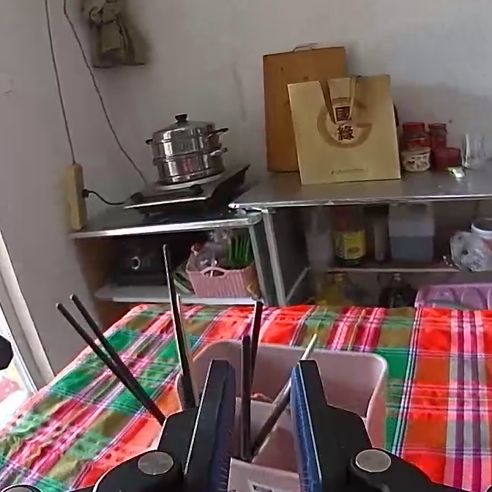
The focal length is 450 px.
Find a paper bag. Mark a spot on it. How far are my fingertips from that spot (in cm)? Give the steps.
Where the fingertips would meet: pixel (262, 386), depth ≈ 12.9 cm
Paper bag: pixel (345, 122), depth ≈ 129.2 cm
Ahead = object depth - fingertip depth = 129.2 - 12.9 = 116.3 cm
Right of the fingertips ≈ 25.8 cm
Down from the fingertips ≈ -45.5 cm
Distance = sqrt(ahead^2 + right^2 + down^2) = sqrt(116.3^2 + 25.8^2 + (-45.5)^2) = 127.5 cm
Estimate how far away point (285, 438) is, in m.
0.312
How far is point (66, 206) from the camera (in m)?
1.521
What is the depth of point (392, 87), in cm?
145.1
